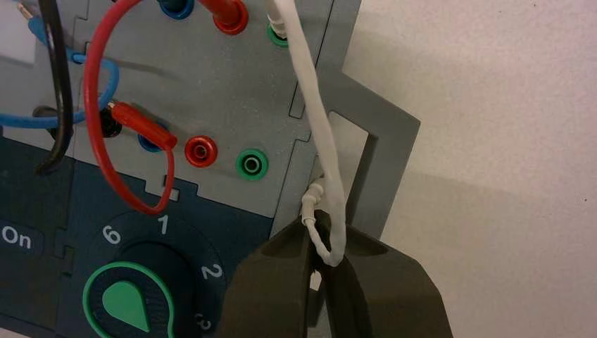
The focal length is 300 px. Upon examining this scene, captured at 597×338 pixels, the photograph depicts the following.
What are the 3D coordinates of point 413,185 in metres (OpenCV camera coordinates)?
(0.072, 0.009, 0.181)

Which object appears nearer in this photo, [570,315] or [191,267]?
[191,267]

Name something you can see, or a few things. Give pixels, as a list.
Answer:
- white wire (326, 176)

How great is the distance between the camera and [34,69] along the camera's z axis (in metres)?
0.129

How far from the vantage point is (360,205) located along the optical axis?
124mm

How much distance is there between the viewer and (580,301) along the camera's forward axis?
0.592 ft

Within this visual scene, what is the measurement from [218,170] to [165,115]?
32 mm

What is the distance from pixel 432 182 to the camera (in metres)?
0.180

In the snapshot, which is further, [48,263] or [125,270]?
[48,263]

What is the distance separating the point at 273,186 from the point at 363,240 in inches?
1.74

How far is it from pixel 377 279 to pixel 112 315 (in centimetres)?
11.5

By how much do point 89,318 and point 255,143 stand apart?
0.104 metres

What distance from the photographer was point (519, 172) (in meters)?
0.173

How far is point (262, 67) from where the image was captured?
116 mm

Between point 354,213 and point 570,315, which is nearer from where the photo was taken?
point 354,213

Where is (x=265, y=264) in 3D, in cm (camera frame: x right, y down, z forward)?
(-0.8, 2.6, 8.3)

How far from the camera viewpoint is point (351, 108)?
0.115 metres

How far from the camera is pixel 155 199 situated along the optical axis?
5.32 inches
